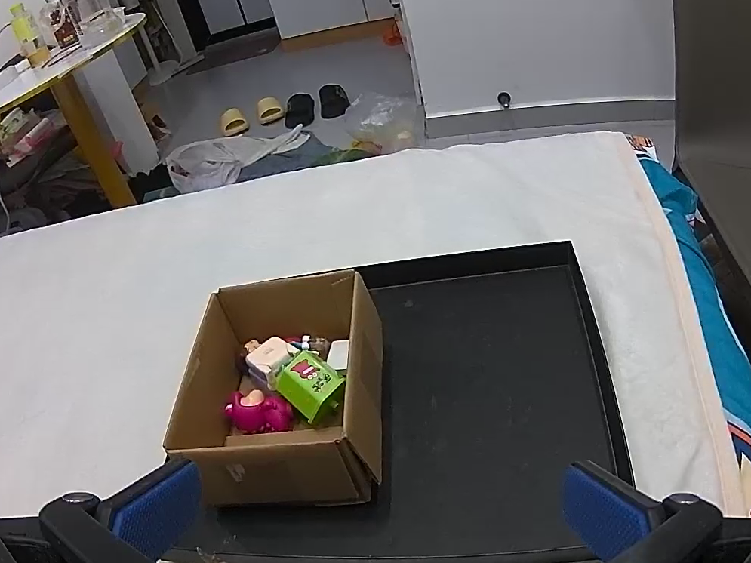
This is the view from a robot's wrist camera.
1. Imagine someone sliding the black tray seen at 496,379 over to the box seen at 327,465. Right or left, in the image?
left
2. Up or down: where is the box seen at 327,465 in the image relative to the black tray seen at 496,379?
down
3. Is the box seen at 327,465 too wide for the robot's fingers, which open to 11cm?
Yes.
